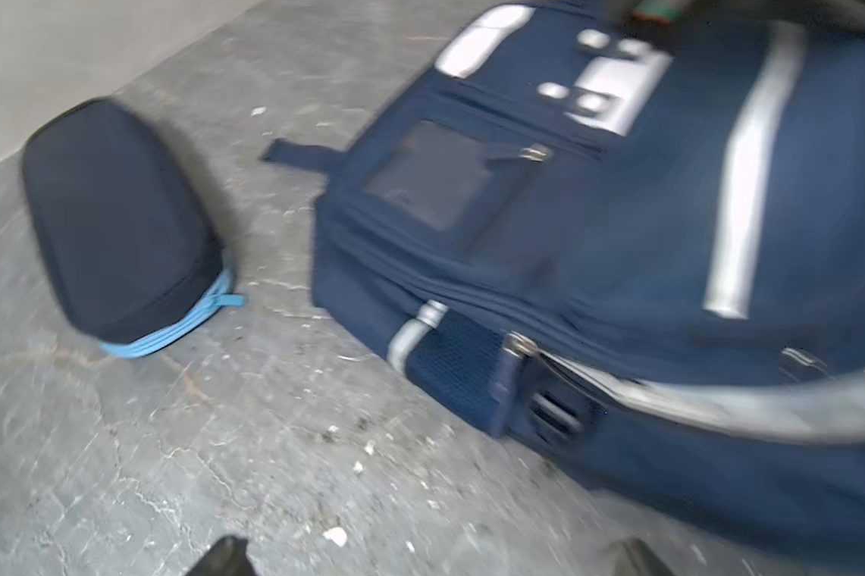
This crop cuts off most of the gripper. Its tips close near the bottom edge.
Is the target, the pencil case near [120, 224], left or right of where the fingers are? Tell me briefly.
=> Should be left.
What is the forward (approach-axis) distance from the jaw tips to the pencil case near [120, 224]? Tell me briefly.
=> The pencil case near [120, 224]: 29.3 centimetres.
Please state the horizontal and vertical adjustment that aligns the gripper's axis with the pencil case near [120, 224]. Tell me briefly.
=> Go 24.5 centimetres to the left and 5.5 centimetres down.
